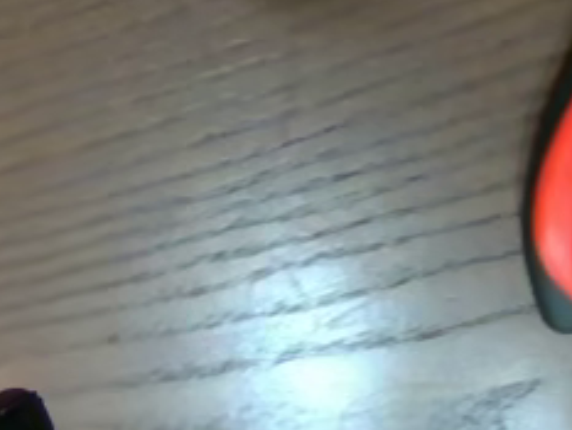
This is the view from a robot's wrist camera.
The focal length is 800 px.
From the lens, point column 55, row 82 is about 17.2 cm away.
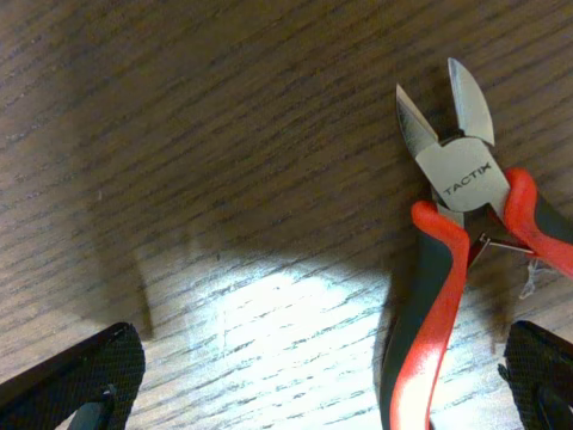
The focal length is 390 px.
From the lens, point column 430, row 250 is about 7.9 cm away.
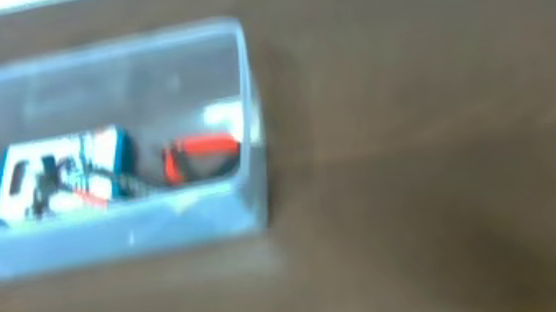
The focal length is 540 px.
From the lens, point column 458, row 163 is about 48.0 cm away.
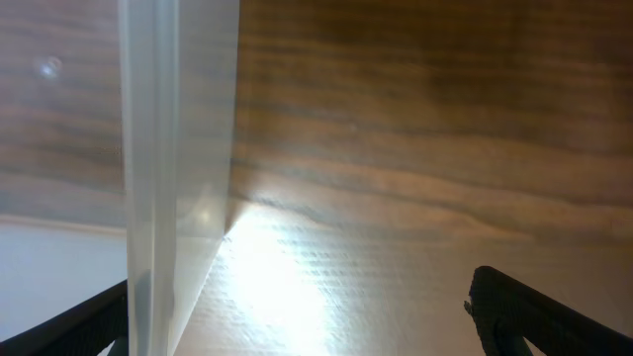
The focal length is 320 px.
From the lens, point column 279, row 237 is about 17.0 cm away.
